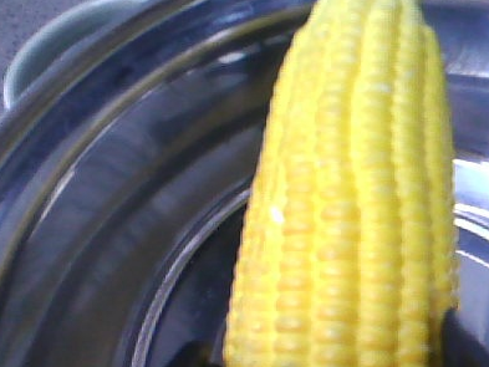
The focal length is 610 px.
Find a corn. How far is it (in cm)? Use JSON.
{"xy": [341, 299], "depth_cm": 9.6}
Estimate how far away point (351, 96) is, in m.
0.115
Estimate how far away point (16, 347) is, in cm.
17.0
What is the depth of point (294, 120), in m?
0.116
